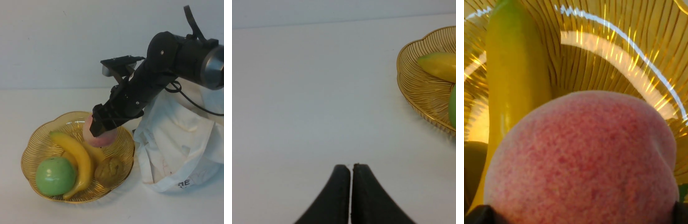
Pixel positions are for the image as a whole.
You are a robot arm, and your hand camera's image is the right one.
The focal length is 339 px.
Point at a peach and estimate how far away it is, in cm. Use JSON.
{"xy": [583, 180], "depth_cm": 9.8}
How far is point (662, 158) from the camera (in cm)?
11.3
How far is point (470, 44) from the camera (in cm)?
22.3
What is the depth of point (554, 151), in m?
0.100
